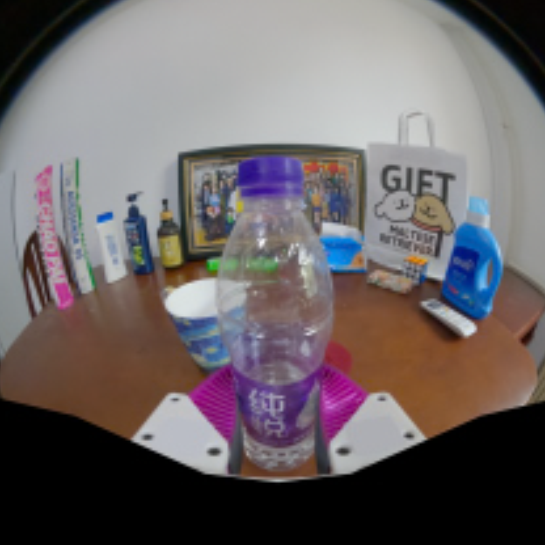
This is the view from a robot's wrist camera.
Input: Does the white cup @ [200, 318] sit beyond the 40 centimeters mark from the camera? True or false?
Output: false
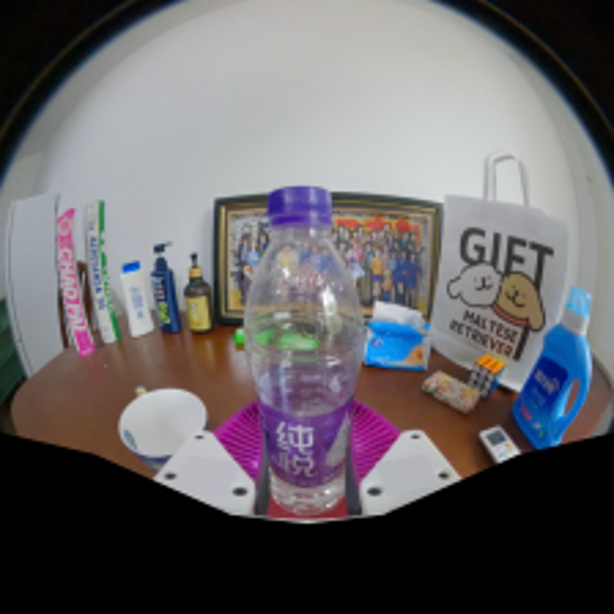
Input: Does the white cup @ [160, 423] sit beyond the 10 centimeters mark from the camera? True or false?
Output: true
